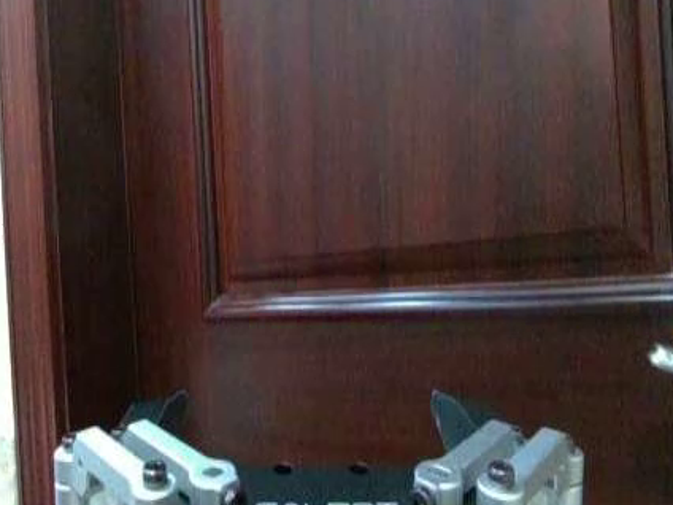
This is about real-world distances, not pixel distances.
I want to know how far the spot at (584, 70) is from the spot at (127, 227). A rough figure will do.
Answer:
~0.46m
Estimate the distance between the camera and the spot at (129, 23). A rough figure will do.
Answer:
~0.58m
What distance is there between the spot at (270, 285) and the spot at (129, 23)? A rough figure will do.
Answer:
~0.29m
